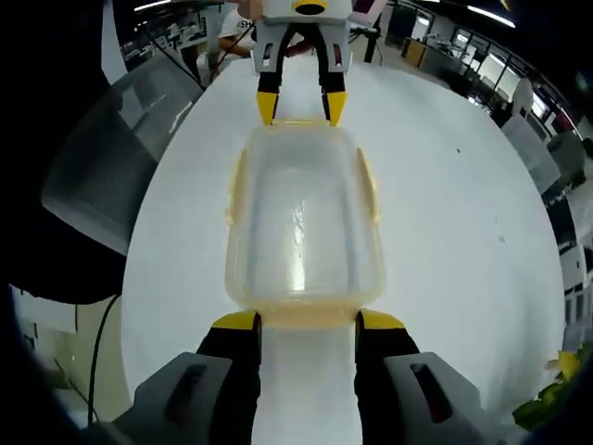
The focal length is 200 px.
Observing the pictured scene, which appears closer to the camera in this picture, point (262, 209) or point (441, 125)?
point (262, 209)

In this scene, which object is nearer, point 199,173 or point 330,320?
point 330,320

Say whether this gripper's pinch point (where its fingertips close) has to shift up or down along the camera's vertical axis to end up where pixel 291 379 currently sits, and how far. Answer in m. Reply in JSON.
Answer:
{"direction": "down", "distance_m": 0.092}

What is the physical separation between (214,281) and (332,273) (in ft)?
0.40

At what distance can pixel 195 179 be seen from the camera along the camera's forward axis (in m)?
0.24

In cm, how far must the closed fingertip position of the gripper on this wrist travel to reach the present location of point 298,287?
4.7

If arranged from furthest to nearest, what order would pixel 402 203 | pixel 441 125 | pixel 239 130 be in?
pixel 441 125
pixel 239 130
pixel 402 203

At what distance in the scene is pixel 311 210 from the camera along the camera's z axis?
0.21 meters

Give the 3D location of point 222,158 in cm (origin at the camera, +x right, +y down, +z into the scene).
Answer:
(-11.9, -9.9, 26.0)

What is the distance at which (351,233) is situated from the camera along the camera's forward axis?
199mm

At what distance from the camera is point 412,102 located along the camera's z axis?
385mm

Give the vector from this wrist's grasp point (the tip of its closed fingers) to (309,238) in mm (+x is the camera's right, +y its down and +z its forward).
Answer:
(-6, -43, 67)

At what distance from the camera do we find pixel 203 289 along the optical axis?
18.1cm

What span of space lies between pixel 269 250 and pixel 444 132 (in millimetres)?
465

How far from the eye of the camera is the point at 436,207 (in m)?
0.24

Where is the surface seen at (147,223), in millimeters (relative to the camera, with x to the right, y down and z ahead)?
(-216, -3, 209)

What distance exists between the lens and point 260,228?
0.657ft

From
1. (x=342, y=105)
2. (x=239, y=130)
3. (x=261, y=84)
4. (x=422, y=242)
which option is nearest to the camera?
(x=261, y=84)

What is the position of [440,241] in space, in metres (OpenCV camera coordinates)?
(0.182, 0.021, 0.215)

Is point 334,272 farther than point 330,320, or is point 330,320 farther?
point 334,272

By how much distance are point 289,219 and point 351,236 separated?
67 millimetres

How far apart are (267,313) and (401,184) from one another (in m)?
0.24

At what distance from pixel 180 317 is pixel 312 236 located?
170 millimetres

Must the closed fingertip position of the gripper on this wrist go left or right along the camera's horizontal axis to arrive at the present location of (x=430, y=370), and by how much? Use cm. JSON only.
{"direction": "right", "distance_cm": 3.3}

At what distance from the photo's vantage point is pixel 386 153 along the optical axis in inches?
10.92

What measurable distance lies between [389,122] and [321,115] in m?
0.14

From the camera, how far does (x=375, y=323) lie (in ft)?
0.28
